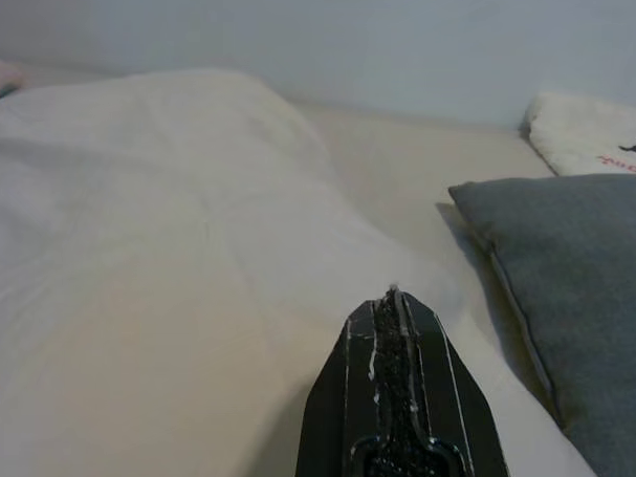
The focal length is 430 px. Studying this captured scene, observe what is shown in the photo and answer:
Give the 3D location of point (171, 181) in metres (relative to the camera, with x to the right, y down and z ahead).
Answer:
(-0.083, -0.032, 0.243)

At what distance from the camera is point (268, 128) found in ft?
1.159

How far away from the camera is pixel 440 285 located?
23.0 centimetres

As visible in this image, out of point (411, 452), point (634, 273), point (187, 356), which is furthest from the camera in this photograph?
point (634, 273)

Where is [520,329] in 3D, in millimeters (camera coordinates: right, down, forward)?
(187, 85, 389)

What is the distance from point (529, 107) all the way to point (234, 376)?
0.891 metres

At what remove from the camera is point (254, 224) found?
0.221 meters

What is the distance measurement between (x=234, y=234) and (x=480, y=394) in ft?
0.521

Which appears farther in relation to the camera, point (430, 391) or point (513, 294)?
point (513, 294)

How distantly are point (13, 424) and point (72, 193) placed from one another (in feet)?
0.433

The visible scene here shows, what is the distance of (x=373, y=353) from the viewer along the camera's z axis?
7.9 cm

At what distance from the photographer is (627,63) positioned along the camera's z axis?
0.812m

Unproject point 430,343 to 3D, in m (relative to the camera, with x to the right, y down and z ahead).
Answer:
(0.022, 0.020, 0.082)

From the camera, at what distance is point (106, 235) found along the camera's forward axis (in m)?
0.203

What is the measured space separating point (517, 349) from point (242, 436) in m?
0.308

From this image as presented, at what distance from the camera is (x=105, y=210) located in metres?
0.218

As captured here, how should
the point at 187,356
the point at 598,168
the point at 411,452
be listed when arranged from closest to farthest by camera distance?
the point at 411,452, the point at 187,356, the point at 598,168

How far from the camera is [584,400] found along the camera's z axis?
10.90 inches

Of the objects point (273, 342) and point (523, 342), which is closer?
point (273, 342)

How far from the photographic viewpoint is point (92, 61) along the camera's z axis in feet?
2.774

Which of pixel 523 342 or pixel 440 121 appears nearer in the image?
pixel 523 342

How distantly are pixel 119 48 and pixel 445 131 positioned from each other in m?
0.653

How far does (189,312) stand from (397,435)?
0.123 metres
